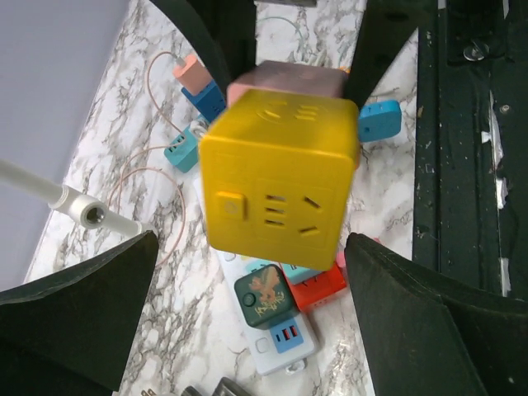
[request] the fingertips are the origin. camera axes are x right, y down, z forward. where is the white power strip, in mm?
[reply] (11, 170, 232)
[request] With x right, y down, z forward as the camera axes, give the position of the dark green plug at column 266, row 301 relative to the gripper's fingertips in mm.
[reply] (7, 90, 203)
